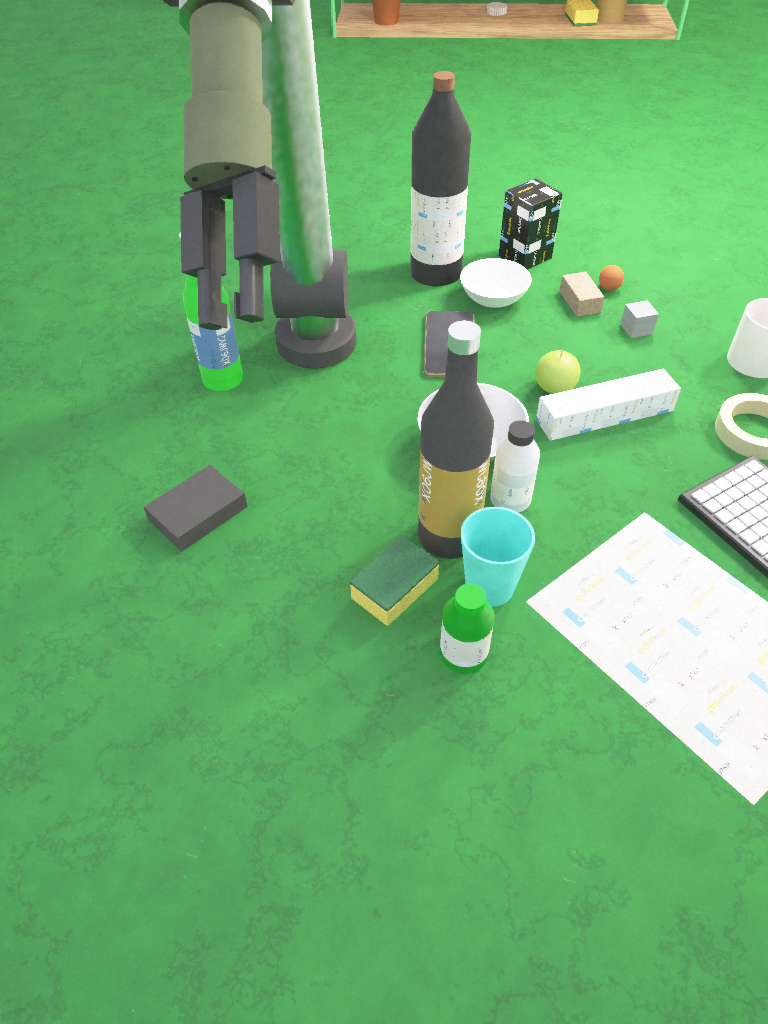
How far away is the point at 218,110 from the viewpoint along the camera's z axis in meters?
0.574

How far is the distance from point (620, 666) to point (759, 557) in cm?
22.8

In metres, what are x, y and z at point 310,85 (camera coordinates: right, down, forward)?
(-0.081, -0.469, 0.851)

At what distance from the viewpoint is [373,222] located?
1.431 m

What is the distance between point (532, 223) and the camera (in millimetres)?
1254

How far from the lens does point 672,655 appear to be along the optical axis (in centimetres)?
83.3

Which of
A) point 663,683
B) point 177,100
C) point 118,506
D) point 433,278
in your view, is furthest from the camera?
point 177,100

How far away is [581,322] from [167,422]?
2.146 ft

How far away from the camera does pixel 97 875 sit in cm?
69.7

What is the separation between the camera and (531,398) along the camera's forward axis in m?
1.107

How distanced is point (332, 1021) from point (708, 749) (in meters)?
0.427

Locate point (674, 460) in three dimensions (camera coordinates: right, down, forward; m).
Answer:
(0.384, -0.068, 1.023)

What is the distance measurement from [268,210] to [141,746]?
0.524m

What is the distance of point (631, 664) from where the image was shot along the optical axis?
82.7 centimetres

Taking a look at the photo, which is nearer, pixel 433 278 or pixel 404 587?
pixel 404 587

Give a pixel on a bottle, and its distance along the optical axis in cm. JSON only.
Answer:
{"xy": [466, 630], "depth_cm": 76.4}

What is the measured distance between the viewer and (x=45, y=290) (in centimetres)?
130.4

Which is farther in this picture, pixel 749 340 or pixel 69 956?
pixel 749 340
